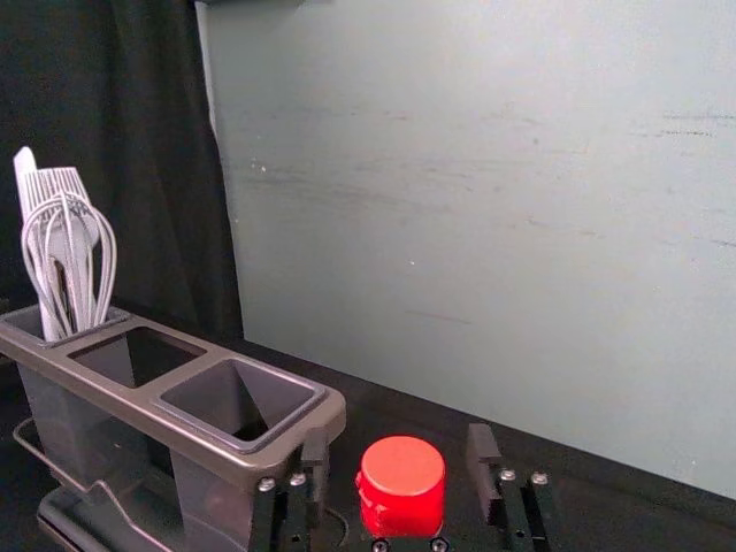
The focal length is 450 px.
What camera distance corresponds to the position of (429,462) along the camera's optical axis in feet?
0.51

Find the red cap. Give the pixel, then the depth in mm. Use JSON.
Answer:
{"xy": [401, 487], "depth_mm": 144}

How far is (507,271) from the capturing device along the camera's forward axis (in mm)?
702

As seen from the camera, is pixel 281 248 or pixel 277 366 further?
pixel 281 248

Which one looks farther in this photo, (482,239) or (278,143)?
(278,143)

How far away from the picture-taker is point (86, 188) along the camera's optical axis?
2.597ft

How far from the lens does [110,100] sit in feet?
2.56

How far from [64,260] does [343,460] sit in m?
0.27

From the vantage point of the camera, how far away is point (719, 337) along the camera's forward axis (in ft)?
1.93

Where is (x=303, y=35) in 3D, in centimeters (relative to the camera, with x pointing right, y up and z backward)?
(-10.7, 40.2, -74.7)

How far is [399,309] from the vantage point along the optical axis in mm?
819

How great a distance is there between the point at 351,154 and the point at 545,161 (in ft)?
1.03

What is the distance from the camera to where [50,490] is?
360 millimetres

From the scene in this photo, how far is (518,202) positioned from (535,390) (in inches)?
12.16

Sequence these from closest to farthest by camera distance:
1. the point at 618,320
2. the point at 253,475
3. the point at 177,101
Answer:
the point at 253,475 → the point at 618,320 → the point at 177,101

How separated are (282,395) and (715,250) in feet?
1.95

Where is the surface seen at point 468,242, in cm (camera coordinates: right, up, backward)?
(16.1, 5.6, -71.9)

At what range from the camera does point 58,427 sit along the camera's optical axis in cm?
27.8
